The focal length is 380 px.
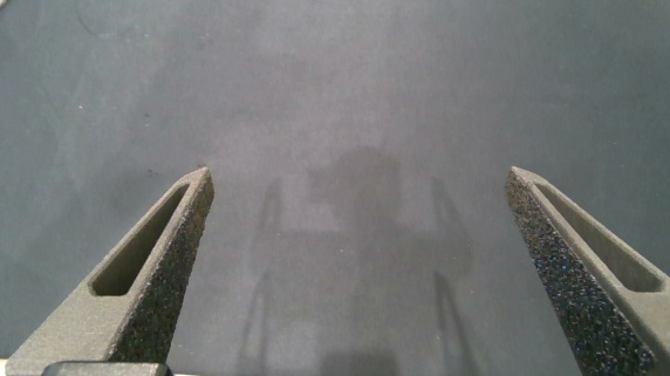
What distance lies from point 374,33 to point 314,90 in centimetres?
6.8

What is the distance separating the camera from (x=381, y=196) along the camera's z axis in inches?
9.46

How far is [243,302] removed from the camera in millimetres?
215

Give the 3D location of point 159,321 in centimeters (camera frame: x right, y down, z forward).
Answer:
(-3.9, 3.0, 8.2)

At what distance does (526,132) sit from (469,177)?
2.11 inches

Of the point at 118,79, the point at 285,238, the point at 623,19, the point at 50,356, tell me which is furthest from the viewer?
the point at 623,19

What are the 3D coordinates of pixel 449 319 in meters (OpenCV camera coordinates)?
(0.064, 0.073, 0.212)

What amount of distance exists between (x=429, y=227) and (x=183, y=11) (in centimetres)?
25.0

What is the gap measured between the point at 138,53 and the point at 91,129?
0.069 m

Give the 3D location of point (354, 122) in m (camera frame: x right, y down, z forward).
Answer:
(0.013, -0.045, 0.261)

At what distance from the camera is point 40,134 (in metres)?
0.258

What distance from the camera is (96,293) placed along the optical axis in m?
0.076

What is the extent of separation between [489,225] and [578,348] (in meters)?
0.151

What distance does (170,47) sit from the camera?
28.5 centimetres

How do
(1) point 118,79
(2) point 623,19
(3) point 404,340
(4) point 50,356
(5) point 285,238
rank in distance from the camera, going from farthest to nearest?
(2) point 623,19, (1) point 118,79, (5) point 285,238, (3) point 404,340, (4) point 50,356

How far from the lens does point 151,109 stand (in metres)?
0.265

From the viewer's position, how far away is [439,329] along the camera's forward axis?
21.0 cm

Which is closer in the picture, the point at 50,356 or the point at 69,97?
the point at 50,356

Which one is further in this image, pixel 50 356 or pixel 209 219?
pixel 209 219

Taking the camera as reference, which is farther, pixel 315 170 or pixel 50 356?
pixel 315 170

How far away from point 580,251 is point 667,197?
0.700ft

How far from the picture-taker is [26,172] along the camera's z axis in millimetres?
247

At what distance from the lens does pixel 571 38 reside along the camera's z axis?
0.289 m
